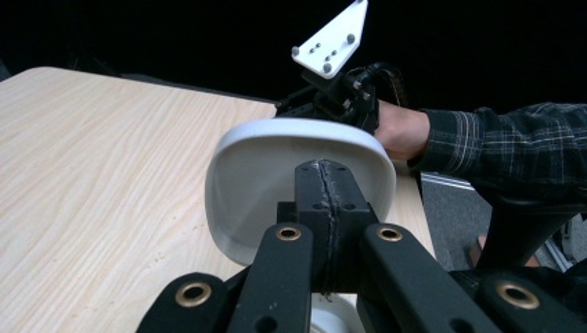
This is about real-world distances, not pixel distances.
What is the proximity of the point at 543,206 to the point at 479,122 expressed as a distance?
11.8 centimetres

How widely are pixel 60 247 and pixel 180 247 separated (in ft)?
0.323

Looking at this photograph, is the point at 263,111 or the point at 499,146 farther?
the point at 263,111

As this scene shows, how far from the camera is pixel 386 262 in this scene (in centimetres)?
6.2

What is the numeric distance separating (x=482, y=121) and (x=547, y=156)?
0.069 metres

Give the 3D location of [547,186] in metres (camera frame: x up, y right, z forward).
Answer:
(-0.021, 0.265, 0.311)

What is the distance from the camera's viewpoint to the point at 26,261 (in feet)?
0.787

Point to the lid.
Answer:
[256, 181]

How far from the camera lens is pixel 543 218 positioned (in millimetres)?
368

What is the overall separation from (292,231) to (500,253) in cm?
48.6

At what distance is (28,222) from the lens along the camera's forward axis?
10.49 inches

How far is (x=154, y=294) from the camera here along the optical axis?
0.759 feet

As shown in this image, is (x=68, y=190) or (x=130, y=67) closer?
(x=68, y=190)

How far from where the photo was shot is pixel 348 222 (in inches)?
3.17

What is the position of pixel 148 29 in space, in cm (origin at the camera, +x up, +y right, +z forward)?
(53.9, -57.2, 117.8)

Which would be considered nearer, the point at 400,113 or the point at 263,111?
the point at 400,113

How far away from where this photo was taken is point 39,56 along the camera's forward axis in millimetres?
1185

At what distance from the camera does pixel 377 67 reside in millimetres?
247
